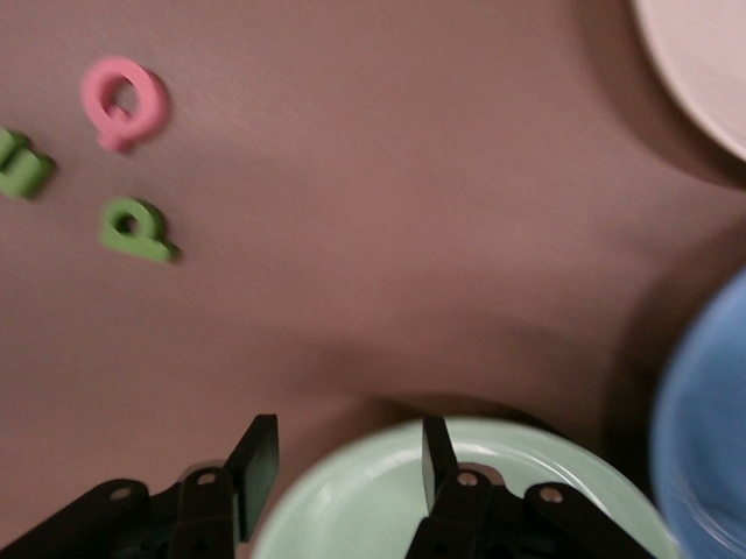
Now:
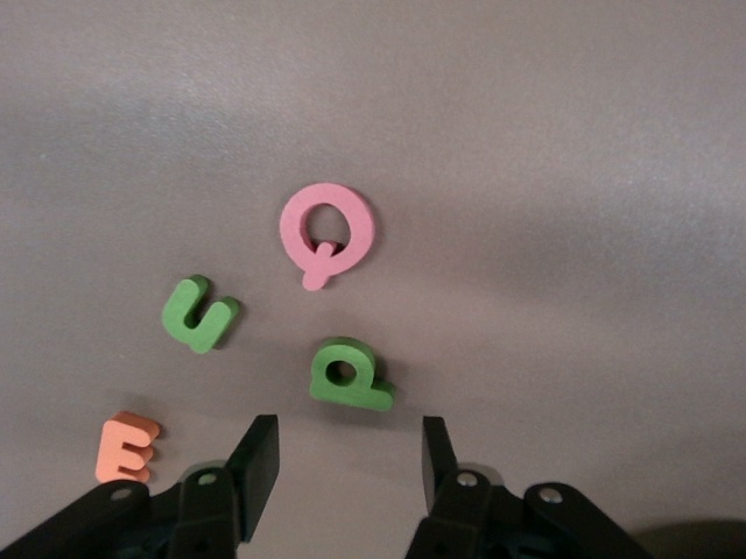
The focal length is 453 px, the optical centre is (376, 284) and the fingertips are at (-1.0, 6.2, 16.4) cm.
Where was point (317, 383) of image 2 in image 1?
[107, 233]
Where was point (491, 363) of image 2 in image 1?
[257, 229]
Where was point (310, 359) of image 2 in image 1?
[103, 211]
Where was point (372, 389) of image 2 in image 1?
[153, 242]
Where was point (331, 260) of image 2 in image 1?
[124, 125]
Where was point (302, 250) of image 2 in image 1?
[100, 114]
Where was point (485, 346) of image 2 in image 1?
[250, 213]
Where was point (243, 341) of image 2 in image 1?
[48, 191]
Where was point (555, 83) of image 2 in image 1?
out of view
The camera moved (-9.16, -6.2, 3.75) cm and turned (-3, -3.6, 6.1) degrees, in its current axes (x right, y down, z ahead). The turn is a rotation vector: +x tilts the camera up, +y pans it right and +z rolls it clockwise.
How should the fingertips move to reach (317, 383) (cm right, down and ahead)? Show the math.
Match in image 1: (107, 233)
Lens distortion: small
Corrected for the turn = (107, 233) rotated by (3, 3.6, -6.1) degrees = (138, 238)
Parallax in x = 138 - 317 = -179 px
Pixels from centre = 138 - 376 = -238 px
Depth = (focal length × move right - pixels from centre × move ahead) / parallax = (453 × (-9.16) - (-238) × 3.75) / (-179) = (-4149.48 - (-892.5)) / (-179) = -3256.98 / (-179) = 18.2 cm
Right of the camera = (x - centre x) × depth / focal length = (317 - 376) × 18.2 / 453 = -2.4 cm
Down from the camera = (y - centre y) × depth / focal length = (383 - 284) × 18.2 / 453 = 4.0 cm
Offset = (right, down, depth) - fingertips = (-2.4, 4.0, 18.2) - (-1.0, 6.2, 16.4) = (-1.4, -2.2, 1.8) cm
Between the fingers? no
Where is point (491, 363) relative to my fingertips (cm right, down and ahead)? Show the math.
Match in image 1: (257, 229)
Lens distortion: small
Corrected for the turn = (257, 229) rotated by (3, 3.6, -6.1) degrees = (280, 217)
Parallax in x = 280 - 491 = -211 px
Pixels from centre = 280 - 376 = -96 px
Depth = (focal length × move right - pixels from centre × move ahead) / parallax = (453 × (-9.16) - (-96) × 3.75) / (-211) = (-4149.48 - (-360)) / (-211) = -3789.48 / (-211) = 18.0 cm
Right of the camera = (x - centre x) × depth / focal length = (491 - 376) × 18.0 / 453 = 4.6 cm
Down from the camera = (y - centre y) × depth / focal length = (363 - 284) × 18.0 / 453 = 3.1 cm
Offset = (right, down, depth) - fingertips = (4.6, 3.1, 18.0) - (-1.0, 6.2, 16.4) = (5.6, -3.1, 1.6) cm
Between the fingers? no
